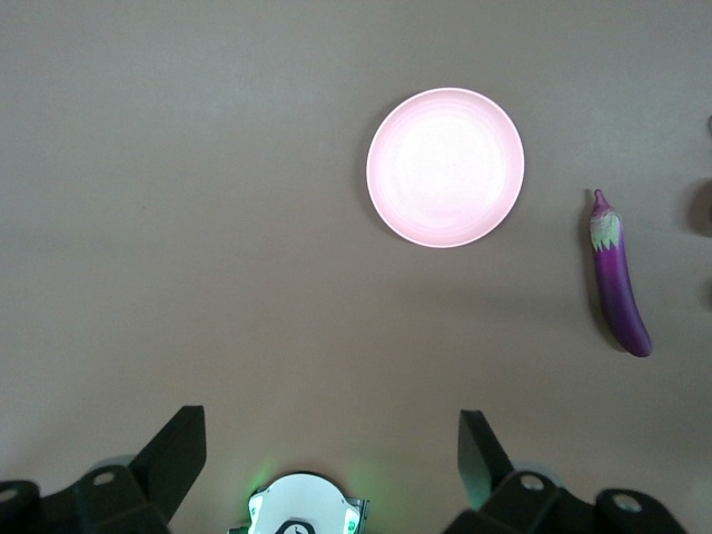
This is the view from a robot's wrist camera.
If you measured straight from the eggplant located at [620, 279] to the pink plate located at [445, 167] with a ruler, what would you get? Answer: 27.5 cm
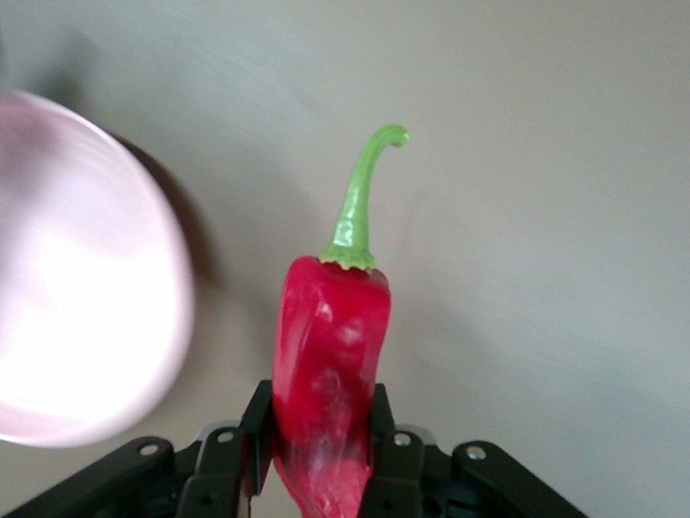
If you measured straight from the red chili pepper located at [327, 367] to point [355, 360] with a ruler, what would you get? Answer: 0.8 cm
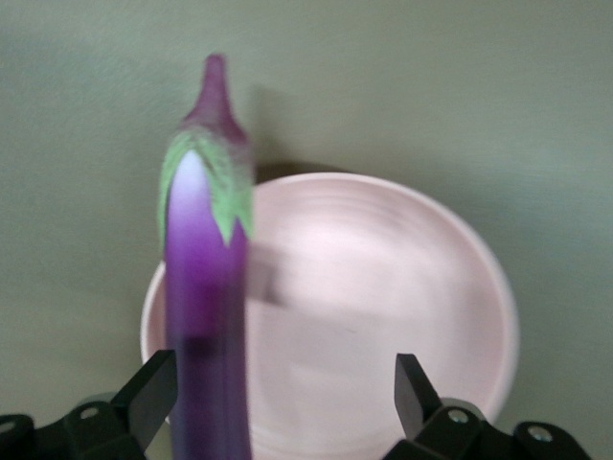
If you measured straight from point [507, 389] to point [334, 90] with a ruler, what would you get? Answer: 21.5 cm
